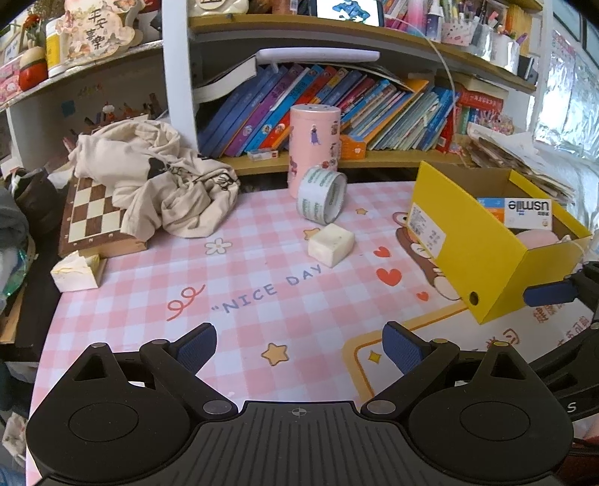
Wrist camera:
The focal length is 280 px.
For a two-finger grasp, how wide is the cream block @ (331, 245) in cm? Number only.
Answer: 5.8
Give me the direct distance from the chessboard @ (94, 217) to the open yellow box @ (483, 262). Give it in cm. Number only.
Answer: 52.5
How do the pink sticker-covered canister @ (315, 138) and the tissue pack @ (75, 275) compare, which is closer to the camera?
Answer: tissue pack
Which is the more distant of the open yellow box @ (483, 262) and the crumpled beige cloth @ (169, 187)?
Answer: crumpled beige cloth
I'd like the distance from the camera to the pink checked mat @ (262, 299). Give it in cm. Number only.
Answer: 31.4
